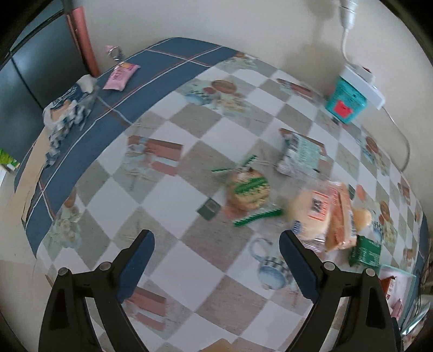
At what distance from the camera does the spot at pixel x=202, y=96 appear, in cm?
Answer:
26.9
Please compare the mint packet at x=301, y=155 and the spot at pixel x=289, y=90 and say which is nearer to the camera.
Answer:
mint packet at x=301, y=155
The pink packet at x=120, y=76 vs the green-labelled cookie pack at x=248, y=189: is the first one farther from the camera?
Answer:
Yes
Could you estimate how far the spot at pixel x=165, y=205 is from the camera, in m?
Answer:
0.196
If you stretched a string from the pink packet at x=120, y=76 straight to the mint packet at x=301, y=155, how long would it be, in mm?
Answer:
377
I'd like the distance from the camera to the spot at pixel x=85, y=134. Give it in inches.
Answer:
9.0
